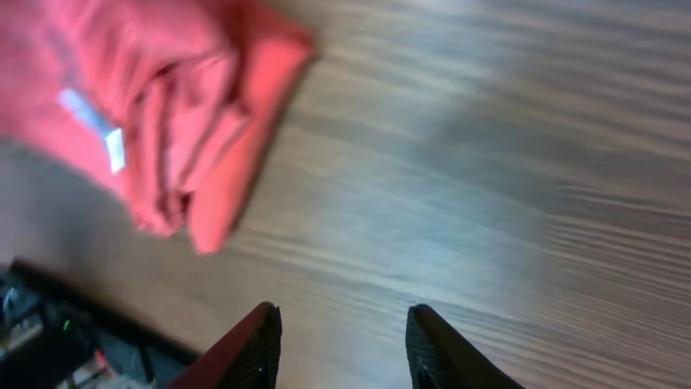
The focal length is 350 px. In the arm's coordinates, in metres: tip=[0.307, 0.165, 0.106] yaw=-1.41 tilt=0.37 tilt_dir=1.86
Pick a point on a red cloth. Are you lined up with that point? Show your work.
Red cloth: at (184, 66)
Spot straight below the gripper: (420, 166)
Error right in the image ≈ -0.111 m
Error up in the image ≈ 0.052 m
Image right, in the arm's axes = (cos(yaw), sin(yaw)) = (cos(-1.41), sin(-1.41)) = (0.160, -0.987)
Image up, in the arm's axes = (-sin(yaw), cos(yaw)) = (0.987, 0.160)
Move = error right × image right + error up × image up = -0.111 × (0.160, -0.987) + 0.052 × (0.987, 0.160) = (0.034, 0.118) m
New position = tip + move = (0.307, 0.165) + (0.034, 0.118) = (0.341, 0.283) m
Distance to move = √(0.034² + 0.118²) = 0.123 m
Lined up (within 0.02 m)? 0.123 ≥ 0.02, so no
